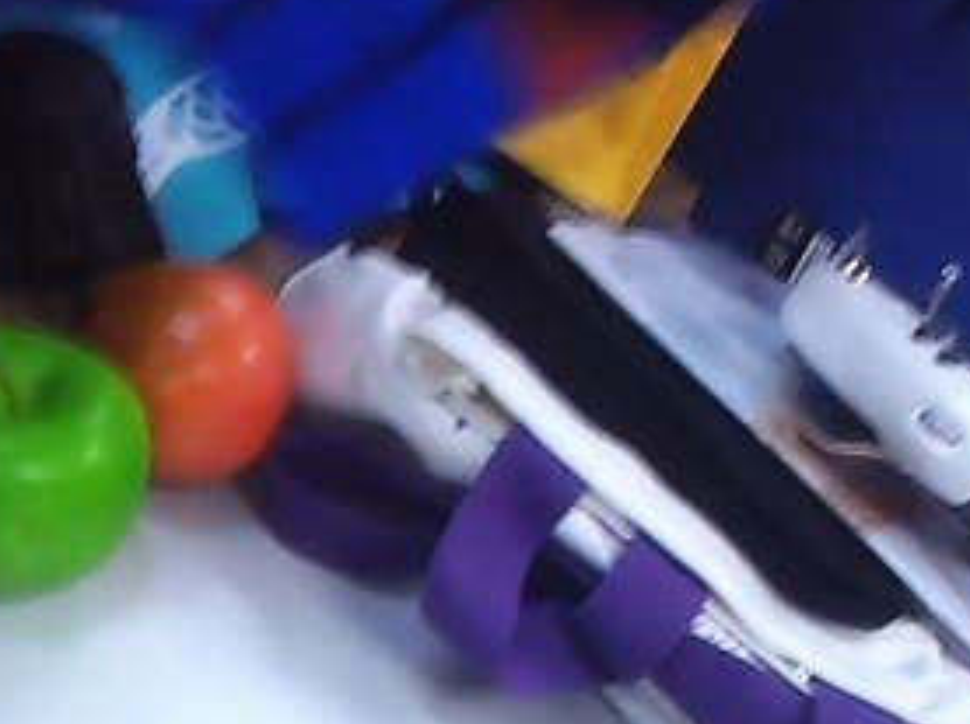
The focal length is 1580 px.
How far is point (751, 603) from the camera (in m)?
0.54
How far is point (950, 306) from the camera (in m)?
0.75
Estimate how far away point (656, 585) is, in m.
0.52
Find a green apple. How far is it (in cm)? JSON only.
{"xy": [15, 435], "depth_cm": 45.5}
